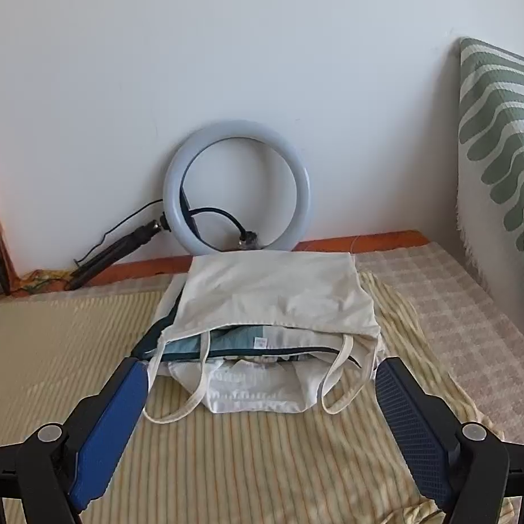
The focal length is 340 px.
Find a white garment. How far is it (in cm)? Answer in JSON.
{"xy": [307, 306], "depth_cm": 42.3}
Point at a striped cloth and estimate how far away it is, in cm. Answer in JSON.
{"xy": [222, 519], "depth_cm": 24.8}
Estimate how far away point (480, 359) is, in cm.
37.8
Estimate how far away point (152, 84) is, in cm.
50.0
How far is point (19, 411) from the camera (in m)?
0.35
